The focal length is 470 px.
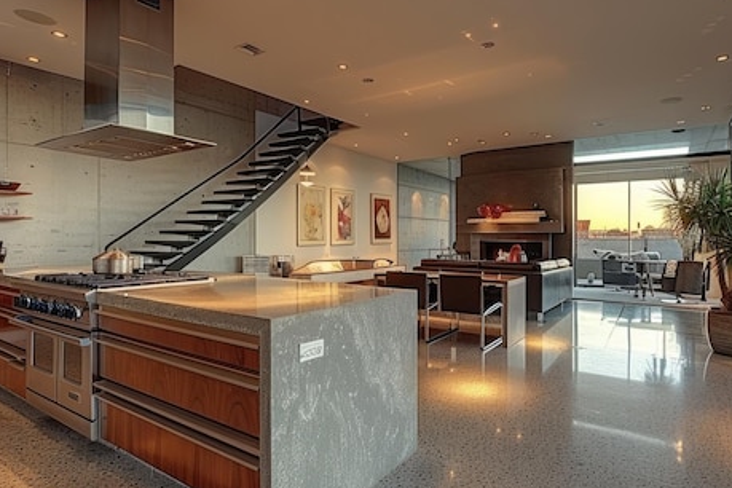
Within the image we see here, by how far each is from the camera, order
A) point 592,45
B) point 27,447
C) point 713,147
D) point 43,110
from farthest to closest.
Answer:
point 713,147, point 43,110, point 592,45, point 27,447

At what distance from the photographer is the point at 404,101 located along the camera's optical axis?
22.2 ft

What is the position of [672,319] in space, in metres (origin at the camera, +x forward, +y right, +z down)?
(6.75, 4.72, 1.17)

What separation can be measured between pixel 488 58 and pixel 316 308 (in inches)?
162

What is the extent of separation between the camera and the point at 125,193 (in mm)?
6986

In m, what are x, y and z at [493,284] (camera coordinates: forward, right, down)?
(5.24, 1.48, 0.47)

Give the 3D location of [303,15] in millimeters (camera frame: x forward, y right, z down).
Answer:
(4229, -534, -2037)

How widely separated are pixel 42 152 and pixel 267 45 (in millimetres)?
3374

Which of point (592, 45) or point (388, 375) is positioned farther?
point (592, 45)

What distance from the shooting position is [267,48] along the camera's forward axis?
16.5ft

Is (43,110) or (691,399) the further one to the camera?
(43,110)

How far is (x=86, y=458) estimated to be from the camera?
9.12ft

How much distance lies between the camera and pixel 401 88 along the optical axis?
6197 mm

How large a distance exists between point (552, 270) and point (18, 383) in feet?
20.2

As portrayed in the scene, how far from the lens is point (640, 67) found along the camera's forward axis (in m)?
5.13

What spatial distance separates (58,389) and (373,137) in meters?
7.32

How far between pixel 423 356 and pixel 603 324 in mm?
3235

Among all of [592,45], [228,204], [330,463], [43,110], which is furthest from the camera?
[228,204]

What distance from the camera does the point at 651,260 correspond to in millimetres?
10515

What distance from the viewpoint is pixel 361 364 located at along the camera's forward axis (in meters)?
2.23

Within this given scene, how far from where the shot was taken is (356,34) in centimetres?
459

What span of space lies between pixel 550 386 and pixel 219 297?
2744 millimetres
